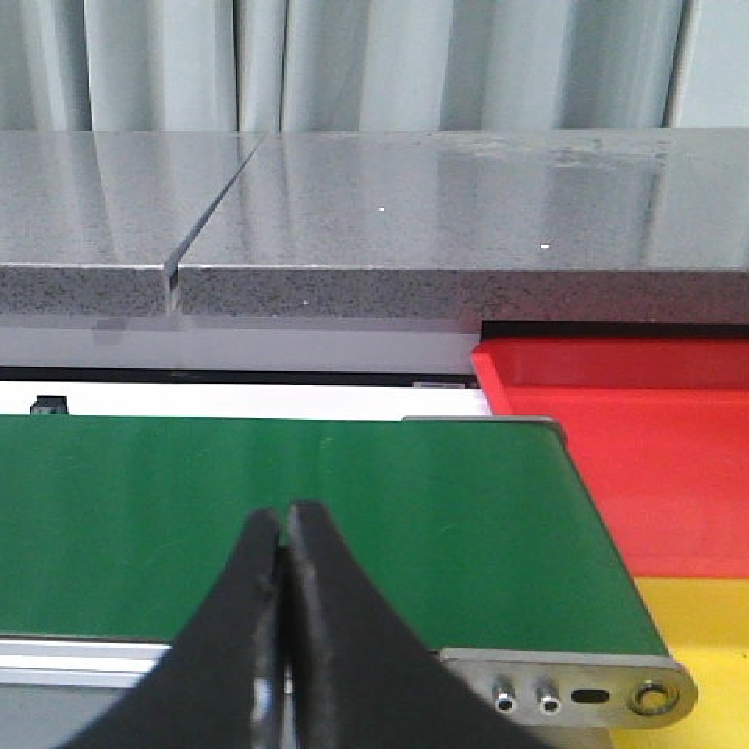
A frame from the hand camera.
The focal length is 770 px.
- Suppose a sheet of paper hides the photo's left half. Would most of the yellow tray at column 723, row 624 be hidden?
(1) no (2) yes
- (1) no
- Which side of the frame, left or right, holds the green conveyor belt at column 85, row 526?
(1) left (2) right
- (1) left
